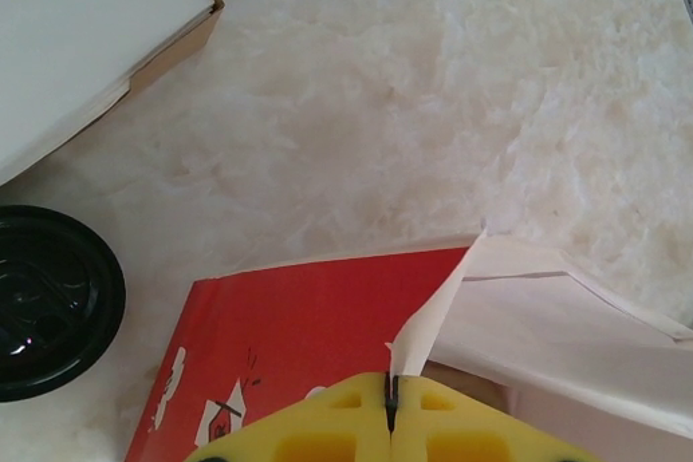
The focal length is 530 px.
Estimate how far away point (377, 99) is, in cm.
37.5
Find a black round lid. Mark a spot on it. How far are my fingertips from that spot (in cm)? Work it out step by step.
Where the fingertips would meet: at (392, 402), depth ≈ 9.4 cm
Black round lid: at (46, 287), depth ≈ 25.6 cm
Ahead = object depth - fingertip depth = 25.6 - 9.4 = 16.2 cm
Right of the fingertips ≈ -16.8 cm
Down from the fingertips ≈ 0.3 cm
Straight-line distance = sqrt(ahead^2 + right^2 + down^2) = sqrt(16.2^2 + (-16.8)^2 + 0.3^2) = 23.3 cm
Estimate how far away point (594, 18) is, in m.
0.487
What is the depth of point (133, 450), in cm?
27.2
